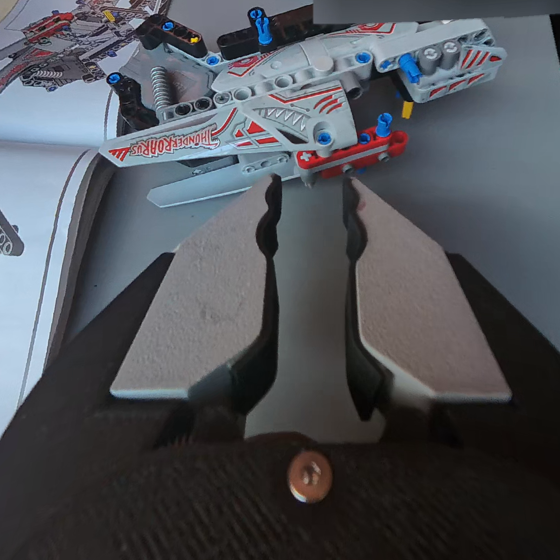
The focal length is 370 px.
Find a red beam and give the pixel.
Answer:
(351,153)

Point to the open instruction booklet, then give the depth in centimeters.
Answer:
(13, 39), 19.6 centimeters

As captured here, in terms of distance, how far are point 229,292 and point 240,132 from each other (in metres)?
0.074

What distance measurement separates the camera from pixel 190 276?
91mm

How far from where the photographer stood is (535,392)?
0.064 meters

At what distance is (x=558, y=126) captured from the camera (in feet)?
0.634

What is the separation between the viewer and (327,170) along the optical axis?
0.146 meters

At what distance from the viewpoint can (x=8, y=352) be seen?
0.501 ft

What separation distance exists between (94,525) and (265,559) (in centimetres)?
2.1

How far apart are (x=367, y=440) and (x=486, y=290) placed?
94 millimetres

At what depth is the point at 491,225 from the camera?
0.583 ft

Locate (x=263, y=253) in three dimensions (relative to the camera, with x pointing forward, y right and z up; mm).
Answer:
(99, -4, 8)

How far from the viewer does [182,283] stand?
0.293 ft

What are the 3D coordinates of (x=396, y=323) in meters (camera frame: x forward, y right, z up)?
(0.077, 0.024, -0.008)

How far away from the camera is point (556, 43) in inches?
8.61
